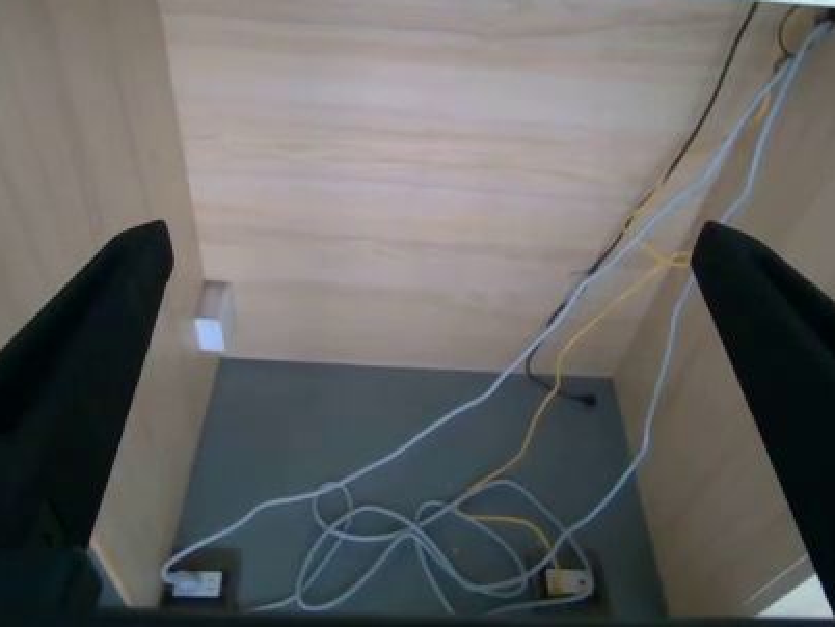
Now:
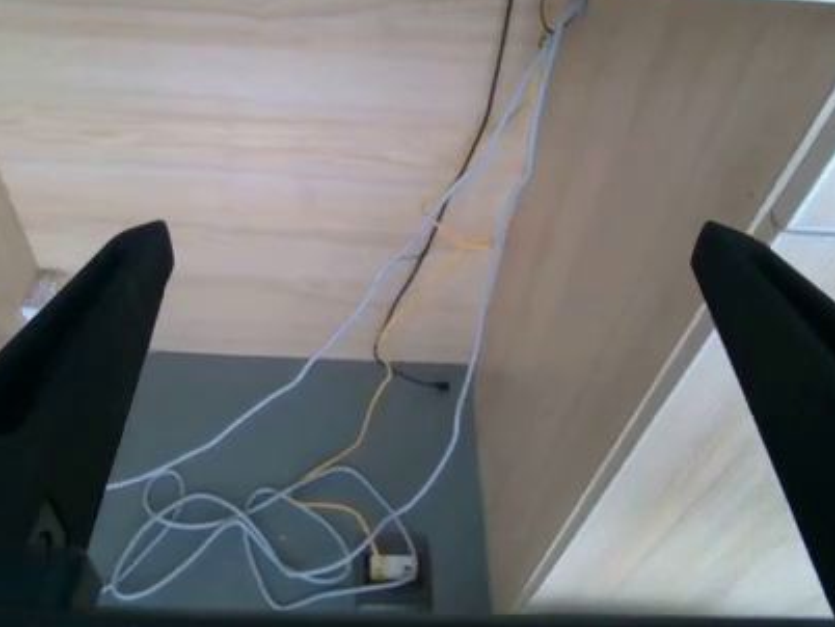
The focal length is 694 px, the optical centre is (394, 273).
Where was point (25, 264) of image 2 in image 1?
[195, 275]
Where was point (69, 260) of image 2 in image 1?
[236, 272]
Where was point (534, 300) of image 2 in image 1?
hidden
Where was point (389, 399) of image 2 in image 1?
[549, 413]
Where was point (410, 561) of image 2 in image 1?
[584, 576]
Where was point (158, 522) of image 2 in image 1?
[332, 534]
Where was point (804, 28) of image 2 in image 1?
out of view
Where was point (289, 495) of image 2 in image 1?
[457, 508]
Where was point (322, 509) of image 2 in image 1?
[493, 523]
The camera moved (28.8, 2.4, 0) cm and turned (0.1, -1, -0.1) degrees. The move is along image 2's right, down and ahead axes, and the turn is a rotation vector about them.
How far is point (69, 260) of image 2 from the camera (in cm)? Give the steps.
In image 1: (236, 272)
Lens distortion: small
Corrected for the turn = (236, 272) rotated by (-0.1, 1, 0.1) degrees = (249, 273)
Disparity in x = 249 - 69 = 180 px
Pixels from centre = 249 - 394 = -145 px
Depth = (focal length * move right - pixels from centre * move ahead) / disparity = (694 * 28.8 - (-145) * 0) / 180 = (19987.2 - 0) / 180 = 19987.2 / 180 = 111.0 cm
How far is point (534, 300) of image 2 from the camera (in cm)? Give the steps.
In image 1: hidden, so can't triangulate
Depth by eye ~ 87.7 cm
